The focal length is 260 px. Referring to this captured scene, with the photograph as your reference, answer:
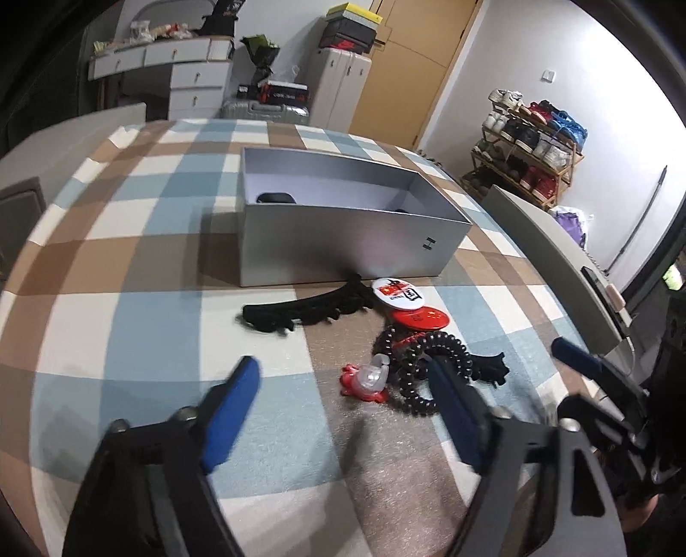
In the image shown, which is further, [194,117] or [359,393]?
[194,117]

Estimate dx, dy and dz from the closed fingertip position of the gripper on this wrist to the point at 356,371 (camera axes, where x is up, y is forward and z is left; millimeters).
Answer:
(-9, 12, -8)

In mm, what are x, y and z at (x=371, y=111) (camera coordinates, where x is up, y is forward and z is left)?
(1527, 1830, -236)

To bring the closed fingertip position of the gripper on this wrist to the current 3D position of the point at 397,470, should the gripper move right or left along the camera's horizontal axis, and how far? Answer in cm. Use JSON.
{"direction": "right", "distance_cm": 2.9}

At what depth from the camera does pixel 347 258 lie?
0.602ft

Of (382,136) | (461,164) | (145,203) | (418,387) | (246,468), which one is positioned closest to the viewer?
(246,468)

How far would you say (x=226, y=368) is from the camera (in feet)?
0.424

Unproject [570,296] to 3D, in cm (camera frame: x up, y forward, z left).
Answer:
(-0.6, 32.8, -38.8)

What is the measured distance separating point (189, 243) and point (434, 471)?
0.231 m

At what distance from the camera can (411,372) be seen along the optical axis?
0.139 m

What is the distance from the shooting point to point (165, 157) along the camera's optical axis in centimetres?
26.3

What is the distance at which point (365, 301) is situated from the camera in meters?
0.183

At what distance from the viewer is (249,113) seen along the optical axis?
1051 mm

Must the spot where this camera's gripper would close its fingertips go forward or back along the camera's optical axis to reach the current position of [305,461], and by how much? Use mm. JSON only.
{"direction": "back", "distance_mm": 21}

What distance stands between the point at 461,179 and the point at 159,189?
1866 millimetres

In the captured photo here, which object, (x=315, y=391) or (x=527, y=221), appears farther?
(x=527, y=221)

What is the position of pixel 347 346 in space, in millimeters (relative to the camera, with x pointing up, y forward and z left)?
(-33, 163, -3)

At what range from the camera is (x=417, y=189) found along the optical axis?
0.257m

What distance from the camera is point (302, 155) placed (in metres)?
0.205

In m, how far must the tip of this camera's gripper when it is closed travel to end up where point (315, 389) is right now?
0.025

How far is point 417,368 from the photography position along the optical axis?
145mm

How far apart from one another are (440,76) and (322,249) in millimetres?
2545

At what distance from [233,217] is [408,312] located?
0.169 m

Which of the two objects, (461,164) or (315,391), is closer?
(315,391)

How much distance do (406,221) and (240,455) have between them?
0.565 ft

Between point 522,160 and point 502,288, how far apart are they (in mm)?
1476

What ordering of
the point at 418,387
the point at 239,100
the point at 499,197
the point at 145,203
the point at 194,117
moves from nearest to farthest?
the point at 418,387
the point at 145,203
the point at 499,197
the point at 239,100
the point at 194,117
